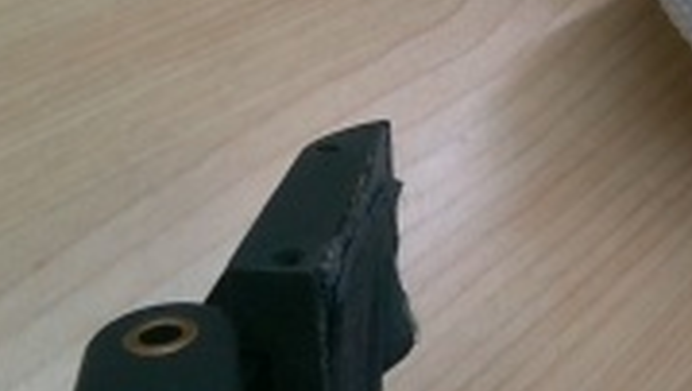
<question>quick q: the spot at pixel (x=423, y=13) farther from cam than the spot at pixel (x=438, y=361)?
A: No
B: Yes</question>
<answer>B</answer>
<question>Camera-to-spot at pixel (x=241, y=71) range?
A: 74 centimeters
B: 37 centimeters
C: 19 centimeters</question>
<answer>C</answer>
<question>From the camera's point of view, which is nearer: the spot at pixel (x=175, y=365) or the spot at pixel (x=28, y=245)?
A: the spot at pixel (x=175, y=365)
B: the spot at pixel (x=28, y=245)</question>
<answer>A</answer>
<question>Give me the range from the camera to the spot at pixel (x=276, y=125).
A: 8 centimeters
B: 27 centimeters
C: 18 centimeters
D: 12 centimeters</question>
<answer>C</answer>
